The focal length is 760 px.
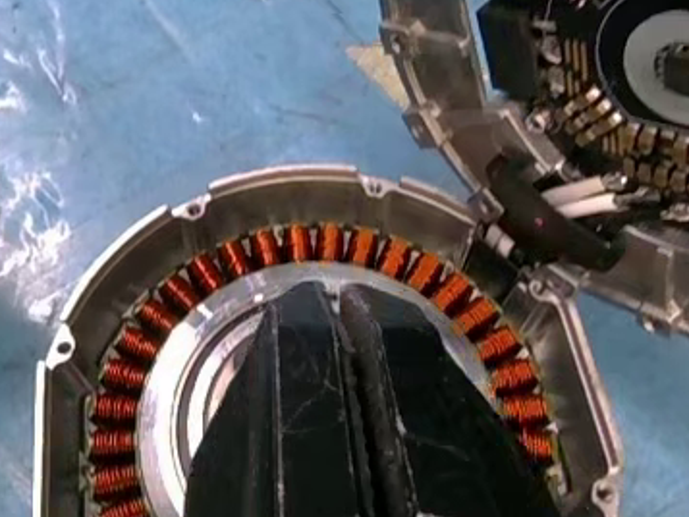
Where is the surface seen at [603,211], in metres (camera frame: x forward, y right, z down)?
(0.126, 0.040, -0.008)

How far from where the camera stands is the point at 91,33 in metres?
0.204

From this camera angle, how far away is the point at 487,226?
0.145 metres

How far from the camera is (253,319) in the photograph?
139mm

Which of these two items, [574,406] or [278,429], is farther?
[574,406]

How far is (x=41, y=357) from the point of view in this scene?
0.161 meters

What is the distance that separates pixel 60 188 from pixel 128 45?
4.8 cm

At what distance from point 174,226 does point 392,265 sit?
4.2cm

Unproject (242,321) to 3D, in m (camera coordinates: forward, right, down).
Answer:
(0.139, -0.019, 0.012)

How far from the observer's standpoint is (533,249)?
139 millimetres

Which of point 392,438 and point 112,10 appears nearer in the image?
point 392,438

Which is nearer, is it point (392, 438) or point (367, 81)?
point (392, 438)

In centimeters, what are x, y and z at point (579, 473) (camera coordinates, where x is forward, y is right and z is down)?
(13.3, 3.8, 3.5)

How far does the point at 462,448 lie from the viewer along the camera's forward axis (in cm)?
6.9

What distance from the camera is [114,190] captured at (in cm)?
18.3

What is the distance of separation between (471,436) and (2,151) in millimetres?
157

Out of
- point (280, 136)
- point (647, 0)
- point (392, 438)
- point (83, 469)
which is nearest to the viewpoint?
point (392, 438)

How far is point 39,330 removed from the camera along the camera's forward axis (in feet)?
0.539

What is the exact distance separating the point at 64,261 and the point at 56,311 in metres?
0.013

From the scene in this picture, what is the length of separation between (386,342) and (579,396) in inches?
2.62

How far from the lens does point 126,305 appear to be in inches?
5.55

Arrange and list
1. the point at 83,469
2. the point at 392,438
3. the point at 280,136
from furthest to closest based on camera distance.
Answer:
the point at 280,136
the point at 83,469
the point at 392,438
